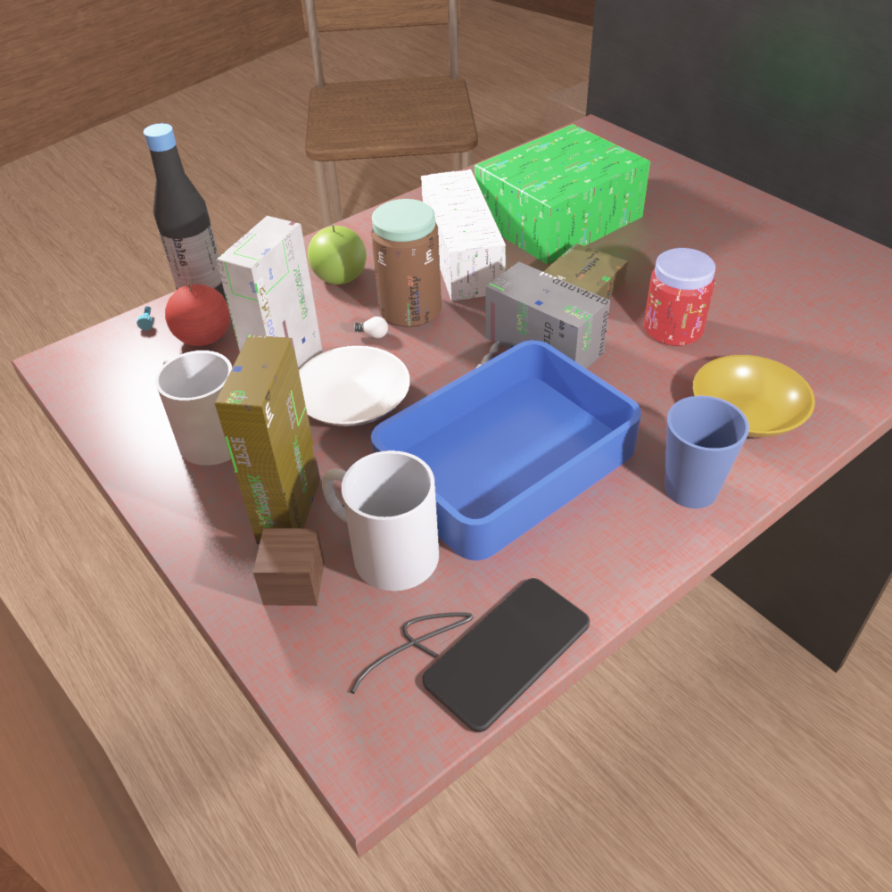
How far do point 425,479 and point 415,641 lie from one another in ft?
0.46

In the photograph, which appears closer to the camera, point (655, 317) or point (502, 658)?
point (502, 658)

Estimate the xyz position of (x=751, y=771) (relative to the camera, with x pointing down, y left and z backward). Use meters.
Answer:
(0.559, -0.525, -1.496)

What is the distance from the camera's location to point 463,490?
2.828 ft

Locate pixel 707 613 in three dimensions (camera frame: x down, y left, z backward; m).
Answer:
(0.331, -0.519, -1.723)

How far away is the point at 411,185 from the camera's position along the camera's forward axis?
2.96 metres

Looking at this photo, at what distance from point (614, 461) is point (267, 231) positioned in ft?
1.38

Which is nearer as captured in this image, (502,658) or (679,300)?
(502,658)

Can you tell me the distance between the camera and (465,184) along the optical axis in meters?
1.15

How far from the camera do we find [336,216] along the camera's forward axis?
2.73 metres

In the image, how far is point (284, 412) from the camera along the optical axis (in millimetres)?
751

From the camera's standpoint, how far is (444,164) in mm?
3059

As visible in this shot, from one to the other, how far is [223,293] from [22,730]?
0.59 metres

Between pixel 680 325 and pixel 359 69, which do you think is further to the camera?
pixel 359 69

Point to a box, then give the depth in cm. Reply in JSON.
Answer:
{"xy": [271, 287], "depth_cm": 87.7}

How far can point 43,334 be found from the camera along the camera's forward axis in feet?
7.99

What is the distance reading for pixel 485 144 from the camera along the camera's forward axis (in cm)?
315.3

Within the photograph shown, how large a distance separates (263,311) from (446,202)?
1.165 feet
